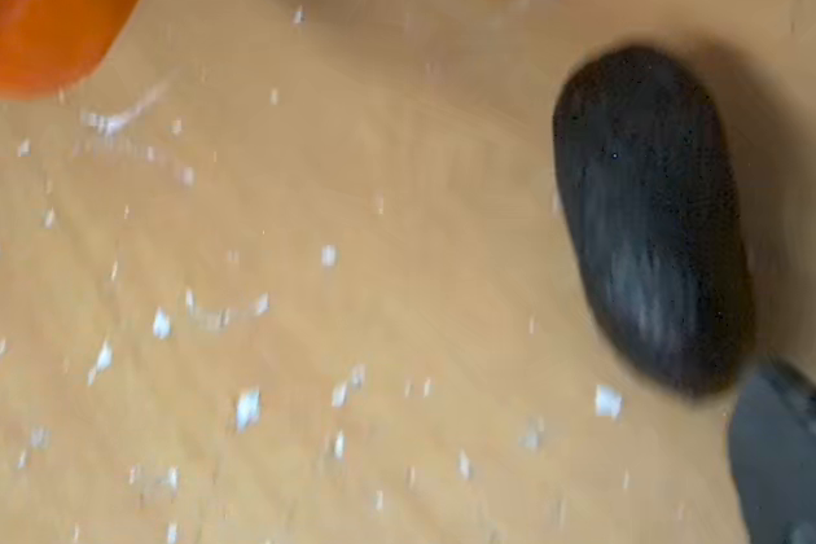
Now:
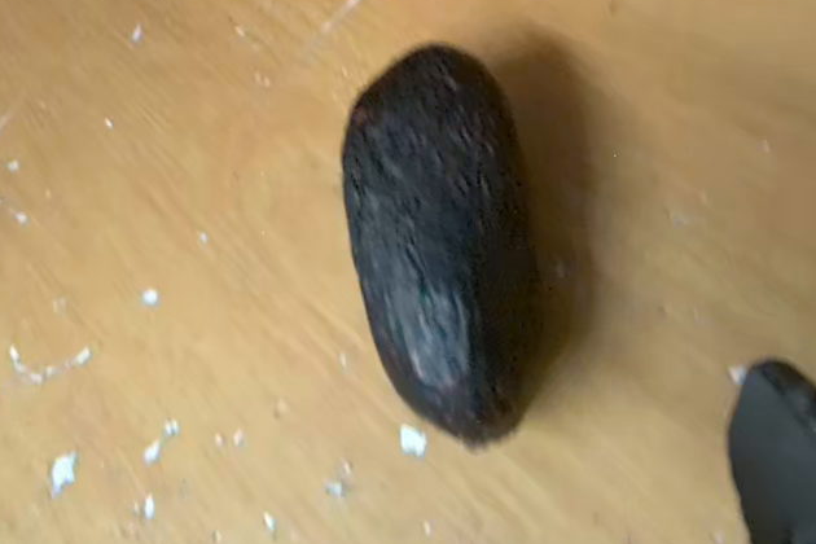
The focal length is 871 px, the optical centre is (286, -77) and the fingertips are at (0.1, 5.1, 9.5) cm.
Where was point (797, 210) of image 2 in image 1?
out of view
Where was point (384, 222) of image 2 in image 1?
[607, 194]
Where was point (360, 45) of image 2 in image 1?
[534, 43]
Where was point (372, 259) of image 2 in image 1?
[595, 228]
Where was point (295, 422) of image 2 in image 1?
[485, 379]
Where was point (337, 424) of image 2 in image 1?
[528, 382]
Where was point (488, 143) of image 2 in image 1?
[705, 132]
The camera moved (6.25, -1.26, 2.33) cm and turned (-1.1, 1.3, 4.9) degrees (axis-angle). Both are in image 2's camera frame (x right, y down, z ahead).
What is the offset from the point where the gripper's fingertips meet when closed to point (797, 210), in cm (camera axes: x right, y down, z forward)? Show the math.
In image 1: out of view, so can't triangulate
Depth ≈ 21.4 cm
Right of the camera ≈ 12.5 cm
Down from the camera ≈ 6.6 cm
From the fingertips = (right, down, depth) - fingertips = (12.5, 6.6, 21.4) - (0.1, 5.1, 9.5) = (12.4, 1.5, 11.9) cm
Between the fingers? no
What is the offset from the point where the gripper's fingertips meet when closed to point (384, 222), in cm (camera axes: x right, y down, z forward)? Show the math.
In image 1: (607, 194)
Lens distortion: small
With the camera's turn undone = (607, 194) rotated by (1.1, -1.3, -4.9) degrees = (604, 147)
Shift in x = 604 - 384 = 220 px
Pixels from centre = 604 - 286 = 318 px
Depth = (focal length · move right - pixels from centre · move ahead) / shift = (871 · 6.25 - 318 · 2.33) / 220 = (5443.75 - 740.94) / 220 = 4702.81 / 220 = 21.4 cm
Right of the camera ≈ 2.4 cm
Down from the camera ≈ 6.8 cm
From the fingertips = (right, down, depth) - fingertips = (2.4, 6.8, 21.4) - (0.1, 5.1, 9.5) = (2.3, 1.7, 11.9) cm
Between the fingers? no
